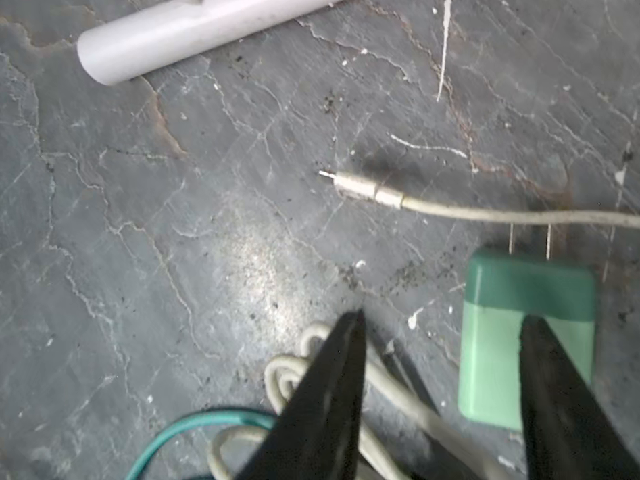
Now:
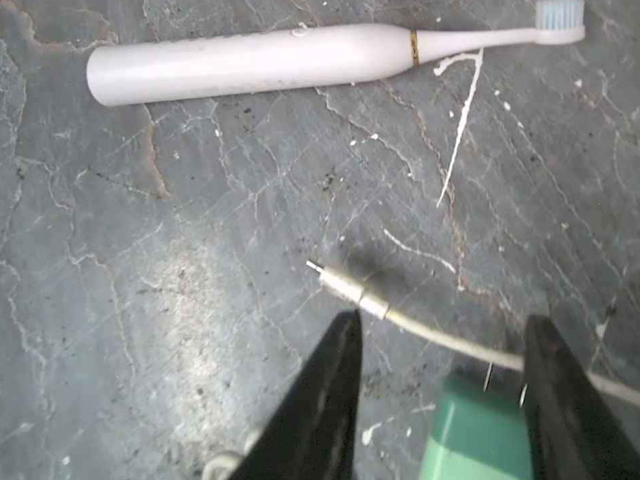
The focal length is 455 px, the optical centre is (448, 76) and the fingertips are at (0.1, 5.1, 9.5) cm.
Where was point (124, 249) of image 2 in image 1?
[156, 210]
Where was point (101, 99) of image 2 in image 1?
[102, 80]
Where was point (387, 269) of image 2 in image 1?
[401, 170]
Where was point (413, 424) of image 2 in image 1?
[453, 302]
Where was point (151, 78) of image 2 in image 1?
[139, 46]
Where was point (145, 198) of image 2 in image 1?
[164, 161]
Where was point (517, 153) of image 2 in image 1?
[507, 31]
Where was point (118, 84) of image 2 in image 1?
[112, 61]
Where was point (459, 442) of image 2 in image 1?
[491, 298]
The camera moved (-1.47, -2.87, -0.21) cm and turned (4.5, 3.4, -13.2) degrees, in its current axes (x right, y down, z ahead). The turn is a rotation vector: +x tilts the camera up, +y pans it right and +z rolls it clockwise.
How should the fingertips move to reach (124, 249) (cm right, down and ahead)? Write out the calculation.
In image 1: (156, 210)
Lens distortion: small
Without the rotation = (156, 210) rotated by (-4.5, -3.4, 13.2) degrees = (81, 177)
Parallax in y = 177 - 249 = -72 px
Pixels from centre = 177 - 76 = 101 px
Depth = (focal length · move down - pixels from centre · move ahead) / parallax = (455 · (-2.87) - 101 · (-0.21)) / (-72) = (-1305.85 - (-21.21)) / (-72) = -1284.64 / (-72) = 17.8 cm
Right of the camera ≈ -12.6 cm
Down from the camera ≈ 6.3 cm
From the fingertips = (right, down, depth) - fingertips = (-12.6, 6.3, 17.8) - (0.1, 5.1, 9.5) = (-12.7, 1.2, 8.3) cm
Between the fingers? no
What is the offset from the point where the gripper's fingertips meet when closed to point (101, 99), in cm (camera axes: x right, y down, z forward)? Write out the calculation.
In image 1: (102, 80)
Lens distortion: small
Without the rotation = (102, 80) rotated by (-4.5, -3.4, 13.2) degrees = (63, 30)
Parallax in y = 30 - 99 = -69 px
Pixels from centre = 30 - 76 = -46 px
Depth = (focal length · move down - pixels from centre · move ahead) / parallax = (455 · (-2.87) - (-46) · (-0.21)) / (-69) = (-1305.85 - 9.66) / (-69) = -1315.51 / (-69) = 19.1 cm
Right of the camera = (x - centre x) · depth / focal length = (101 - 448) · 19.1 / 455 = -14.6 cm
Down from the camera = (y - centre y) · depth / focal length = (99 - 76) · 19.1 / 455 = 1.0 cm
From the fingertips = (right, down, depth) - fingertips = (-14.6, 1.0, 19.1) - (0.1, 5.1, 9.5) = (-14.7, -4.1, 9.6) cm
Between the fingers? no
